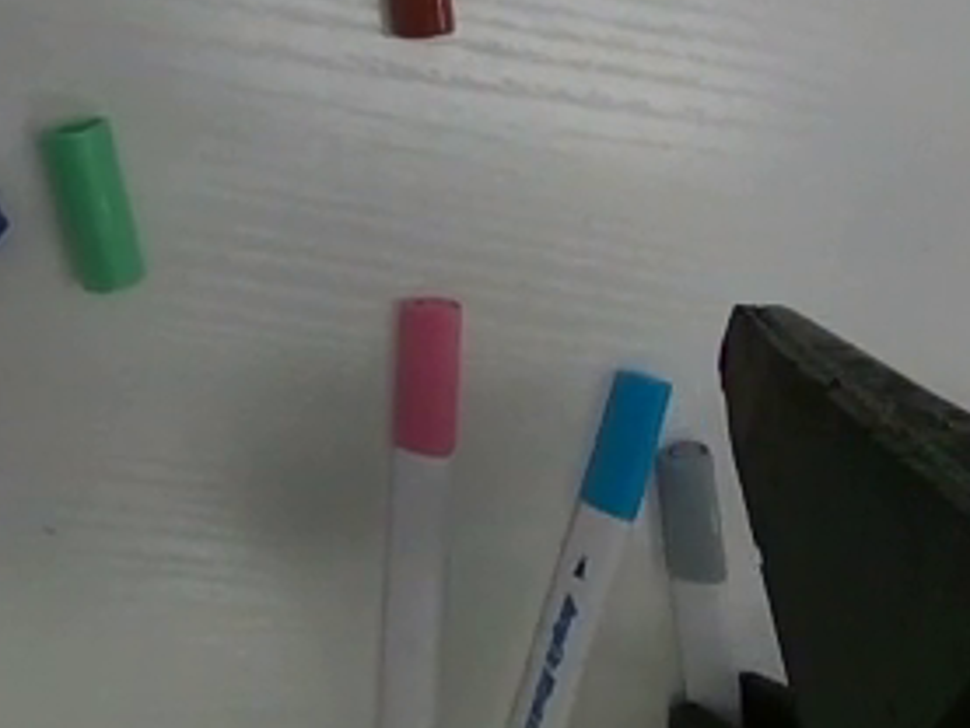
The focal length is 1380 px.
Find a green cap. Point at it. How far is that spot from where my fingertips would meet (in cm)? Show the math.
Where the fingertips would meet: pixel (348, 330), depth ~ 14.9 cm
Green cap: pixel (78, 152), depth ~ 24.2 cm
Forward = object depth - fingertip depth = 24.2 - 14.9 = 9.3 cm
Right of the fingertips ~ -5.1 cm
Down from the fingertips ~ -2.1 cm
Straight-line distance = sqrt(forward**2 + right**2 + down**2) = sqrt(9.3**2 + (-5.1)**2 + (-2.1)**2) = 10.8 cm
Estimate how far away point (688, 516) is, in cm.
30.8
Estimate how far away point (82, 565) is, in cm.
25.8
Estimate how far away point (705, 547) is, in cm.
31.0
